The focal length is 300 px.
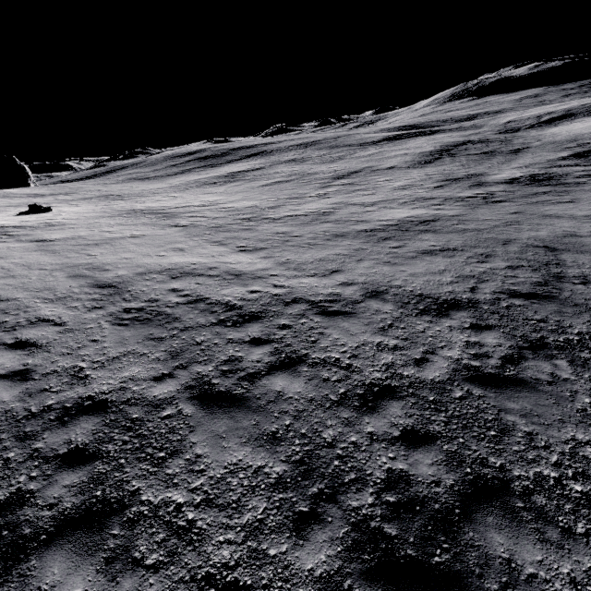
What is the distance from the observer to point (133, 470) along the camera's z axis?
4895 mm

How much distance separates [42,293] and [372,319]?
34.7 feet

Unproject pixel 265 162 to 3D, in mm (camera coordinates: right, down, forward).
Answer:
(-5345, -23599, 52625)

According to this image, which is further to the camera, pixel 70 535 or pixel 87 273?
pixel 87 273

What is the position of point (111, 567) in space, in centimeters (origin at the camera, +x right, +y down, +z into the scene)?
(-240, 354, 384)

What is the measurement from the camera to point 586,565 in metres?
3.79

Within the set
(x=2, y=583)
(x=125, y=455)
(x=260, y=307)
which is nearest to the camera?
(x=2, y=583)

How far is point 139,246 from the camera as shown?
1415 cm

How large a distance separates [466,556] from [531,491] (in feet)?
5.04

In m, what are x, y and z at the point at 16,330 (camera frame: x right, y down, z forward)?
(-7.46, 0.92, 7.89)

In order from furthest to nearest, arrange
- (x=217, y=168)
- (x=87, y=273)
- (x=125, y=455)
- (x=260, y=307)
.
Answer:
(x=217, y=168) → (x=87, y=273) → (x=260, y=307) → (x=125, y=455)

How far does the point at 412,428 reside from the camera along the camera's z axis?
17.9 ft

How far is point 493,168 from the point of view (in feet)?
80.4

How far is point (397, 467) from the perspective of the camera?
16.0ft

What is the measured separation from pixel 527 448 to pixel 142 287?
10999 millimetres

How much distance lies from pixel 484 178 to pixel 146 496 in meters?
26.3

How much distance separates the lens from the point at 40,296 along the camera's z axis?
9445 mm

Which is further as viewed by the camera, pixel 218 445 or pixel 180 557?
pixel 218 445

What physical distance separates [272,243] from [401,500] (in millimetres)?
11580

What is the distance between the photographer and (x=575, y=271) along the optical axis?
9.69m

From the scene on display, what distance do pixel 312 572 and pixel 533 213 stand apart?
1740 cm

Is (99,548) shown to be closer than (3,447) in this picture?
Yes

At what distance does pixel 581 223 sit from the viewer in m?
12.8
